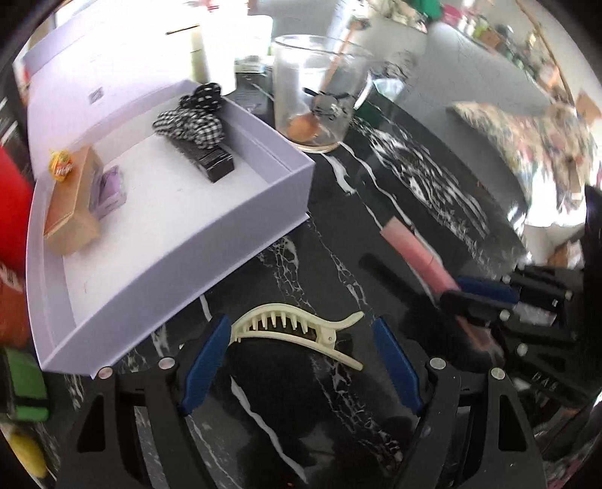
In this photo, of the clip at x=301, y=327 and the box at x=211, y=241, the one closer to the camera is the box.
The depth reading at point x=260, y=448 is 10.5 centimetres.
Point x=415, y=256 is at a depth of 13.9 centimetres.
